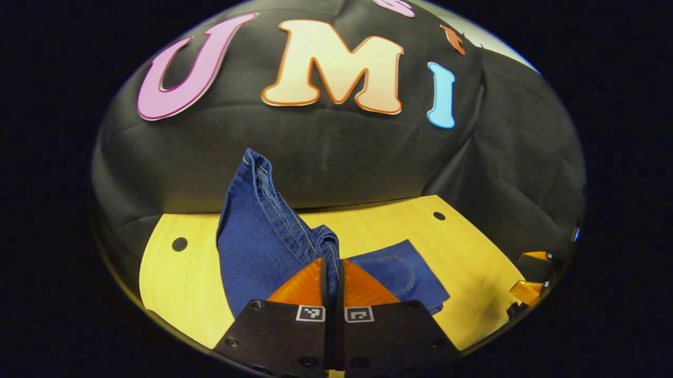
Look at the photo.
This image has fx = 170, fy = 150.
In camera coordinates, the point at 225,121 has a depth of 25.4 cm.
Depth-wise, of the point at 262,129 and the point at 410,180, the nearer is the point at 262,129.
The distance from the camera to the point at 377,304 is 6.9 cm.
The point at 410,180 and the point at 377,304 sit about 58.5 cm from each other.
The distance between the lens and the point at 376,145 is 43.9 cm.
From the lens, the point at 202,221 is about 37.7 cm away.
